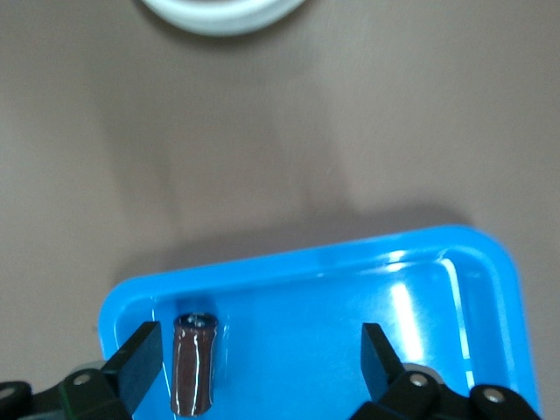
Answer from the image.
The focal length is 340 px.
Query: If the next step is backing off from the dark brown capacitor @ (194, 364), which way, right or left in the camera image, should the gripper head?
A) left B) right
Result: B)
Query: If you counted objects on each side of the photo's vertical midline, which side's count, right or left, would include the tray @ (420, 289)?
A) right B) left
Result: A)
Query: If you push the dark brown capacitor @ (194, 364) sideways from its left side, as seen from the camera, does it move away from the gripper or toward the gripper?
A) away from the gripper B) toward the gripper
Result: B)
